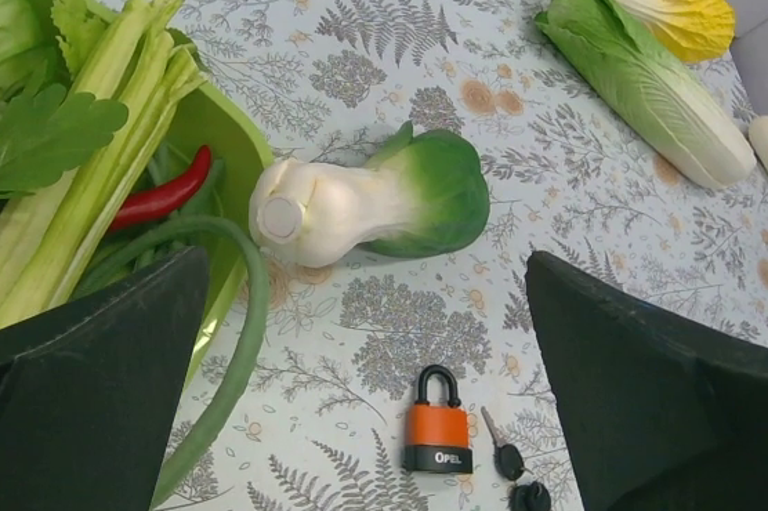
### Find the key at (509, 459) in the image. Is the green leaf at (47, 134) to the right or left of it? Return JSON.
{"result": "left"}

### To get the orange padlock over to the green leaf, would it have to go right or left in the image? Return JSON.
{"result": "left"}

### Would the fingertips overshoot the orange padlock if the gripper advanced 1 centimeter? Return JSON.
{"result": false}

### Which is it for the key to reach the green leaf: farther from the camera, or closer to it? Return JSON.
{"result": "closer"}

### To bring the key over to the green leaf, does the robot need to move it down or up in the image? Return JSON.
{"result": "up"}

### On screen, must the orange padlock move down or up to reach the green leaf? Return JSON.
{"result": "up"}

